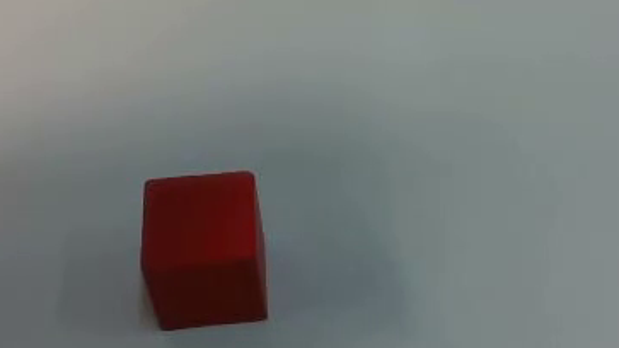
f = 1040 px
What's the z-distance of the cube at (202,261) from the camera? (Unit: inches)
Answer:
Depth: 17.0 in.
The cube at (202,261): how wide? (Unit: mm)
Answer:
Around 51 mm across.
